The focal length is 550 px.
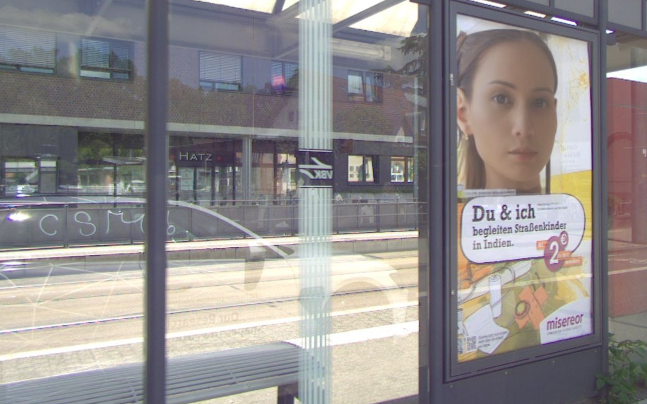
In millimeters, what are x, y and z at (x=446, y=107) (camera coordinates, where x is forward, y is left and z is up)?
(2715, -604, 450)

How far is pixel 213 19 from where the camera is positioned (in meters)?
3.94

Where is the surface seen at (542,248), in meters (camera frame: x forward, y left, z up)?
(3.17, -1.24, -0.25)

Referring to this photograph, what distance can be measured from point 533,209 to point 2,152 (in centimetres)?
2117

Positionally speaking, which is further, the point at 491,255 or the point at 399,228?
the point at 399,228

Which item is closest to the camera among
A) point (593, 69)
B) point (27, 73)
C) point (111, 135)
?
point (593, 69)

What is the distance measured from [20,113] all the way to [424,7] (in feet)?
68.2

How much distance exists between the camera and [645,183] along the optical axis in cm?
389

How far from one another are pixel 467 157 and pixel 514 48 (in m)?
0.68

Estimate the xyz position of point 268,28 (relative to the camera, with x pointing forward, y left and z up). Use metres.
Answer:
(4.19, 0.43, 1.30)

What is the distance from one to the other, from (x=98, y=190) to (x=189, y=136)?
4.64 meters

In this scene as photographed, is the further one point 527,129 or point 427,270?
point 427,270

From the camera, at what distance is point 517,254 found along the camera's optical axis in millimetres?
3083

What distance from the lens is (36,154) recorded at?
66.9 ft

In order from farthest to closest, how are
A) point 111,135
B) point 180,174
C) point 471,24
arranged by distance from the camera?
point 180,174
point 111,135
point 471,24

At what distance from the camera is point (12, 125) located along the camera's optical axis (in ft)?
64.5

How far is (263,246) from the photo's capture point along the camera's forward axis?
1198cm

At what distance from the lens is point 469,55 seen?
2.84 meters

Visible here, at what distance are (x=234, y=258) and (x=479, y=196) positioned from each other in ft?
29.5

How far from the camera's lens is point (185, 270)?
10.1 meters

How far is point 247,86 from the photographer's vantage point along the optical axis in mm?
24412

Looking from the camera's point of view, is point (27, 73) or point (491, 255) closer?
point (491, 255)

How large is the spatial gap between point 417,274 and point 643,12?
646cm
